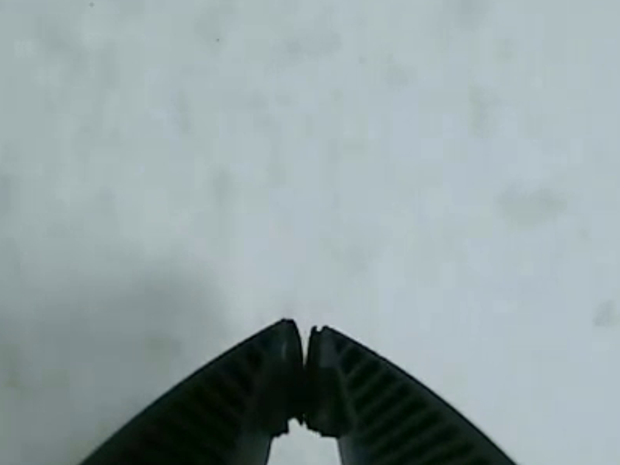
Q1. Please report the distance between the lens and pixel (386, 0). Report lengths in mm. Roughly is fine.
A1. approx. 199 mm

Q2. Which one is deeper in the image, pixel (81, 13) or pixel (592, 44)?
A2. pixel (592, 44)

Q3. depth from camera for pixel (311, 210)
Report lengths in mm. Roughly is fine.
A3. approx. 185 mm

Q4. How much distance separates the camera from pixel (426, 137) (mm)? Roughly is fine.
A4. approx. 198 mm

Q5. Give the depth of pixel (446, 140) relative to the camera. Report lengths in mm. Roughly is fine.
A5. approx. 200 mm

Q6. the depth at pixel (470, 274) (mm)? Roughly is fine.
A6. approx. 191 mm

